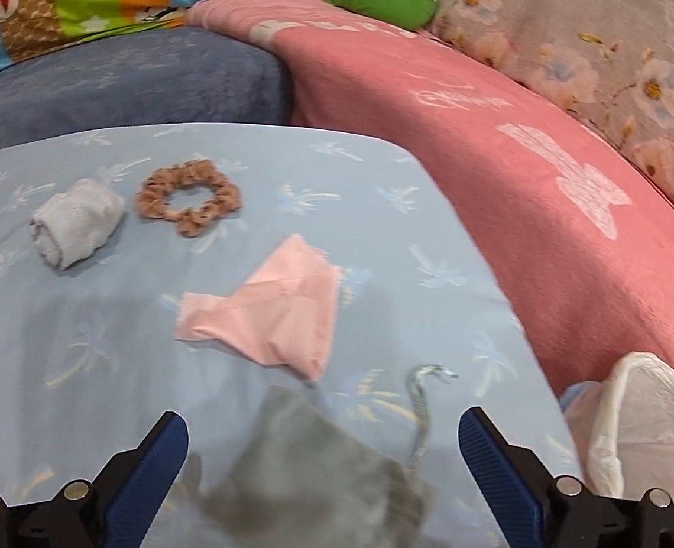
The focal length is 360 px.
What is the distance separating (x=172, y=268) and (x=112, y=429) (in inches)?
4.23

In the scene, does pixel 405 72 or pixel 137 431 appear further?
pixel 405 72

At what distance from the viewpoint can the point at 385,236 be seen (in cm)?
28.4

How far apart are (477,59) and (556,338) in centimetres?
94.7

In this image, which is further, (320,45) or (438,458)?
(320,45)

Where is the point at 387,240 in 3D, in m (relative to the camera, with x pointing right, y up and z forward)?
(0.039, 0.026, 0.281)

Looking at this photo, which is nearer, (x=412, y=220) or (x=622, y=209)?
(x=412, y=220)

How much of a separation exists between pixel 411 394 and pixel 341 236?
12.8 cm

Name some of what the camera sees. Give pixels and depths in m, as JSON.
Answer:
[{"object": "brown scrunchie", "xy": [189, 203], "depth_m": 0.255}, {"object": "pink blanket", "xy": [523, 191], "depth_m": 0.367}, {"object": "grey drawstring pouch", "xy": [316, 493], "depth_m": 0.148}, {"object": "crumpled pink paper", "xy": [269, 310], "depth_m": 0.188}, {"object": "pale grey wad", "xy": [77, 227], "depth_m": 0.175}]

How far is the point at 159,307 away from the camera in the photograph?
0.194 meters

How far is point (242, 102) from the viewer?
593 mm

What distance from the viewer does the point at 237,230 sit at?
0.815ft

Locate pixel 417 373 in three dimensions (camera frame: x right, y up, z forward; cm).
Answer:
(4.8, -5.9, 20.7)

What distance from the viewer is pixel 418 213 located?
1.046 ft

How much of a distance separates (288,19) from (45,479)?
0.818m

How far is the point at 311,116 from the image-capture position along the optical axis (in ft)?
1.955

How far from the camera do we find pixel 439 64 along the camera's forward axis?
0.638 m

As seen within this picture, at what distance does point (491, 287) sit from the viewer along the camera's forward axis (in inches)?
11.07
